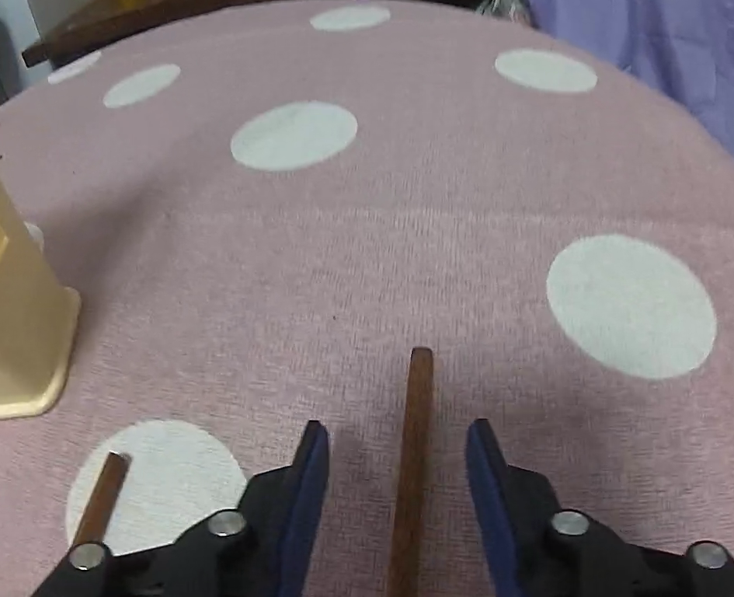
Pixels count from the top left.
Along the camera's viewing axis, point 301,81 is 296 mm out.
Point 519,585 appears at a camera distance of 63 mm.
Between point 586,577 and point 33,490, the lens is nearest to point 586,577.
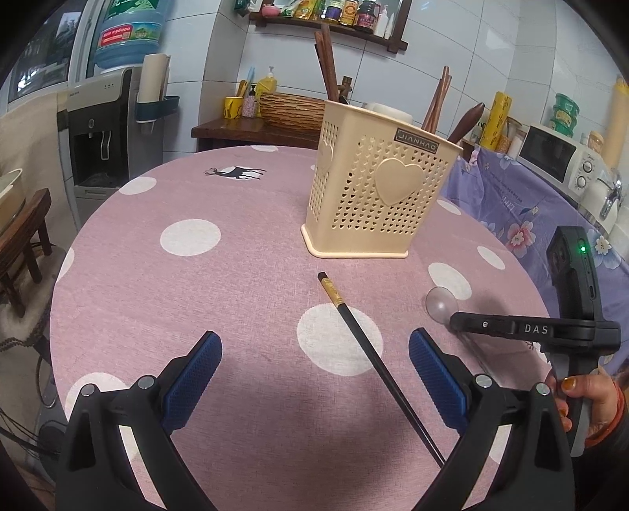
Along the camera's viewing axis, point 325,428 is 127 mm out.
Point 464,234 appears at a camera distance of 419 mm.
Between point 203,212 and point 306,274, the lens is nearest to point 306,274.
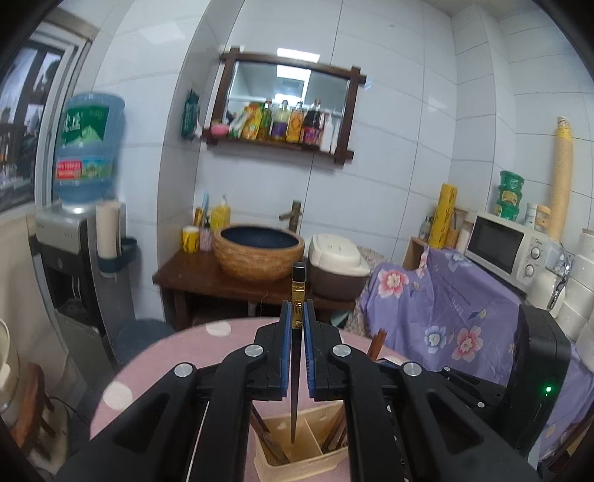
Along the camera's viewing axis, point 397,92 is 999 mm out.
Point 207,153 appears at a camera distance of 1046 mm.
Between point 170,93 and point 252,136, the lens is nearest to point 170,93.
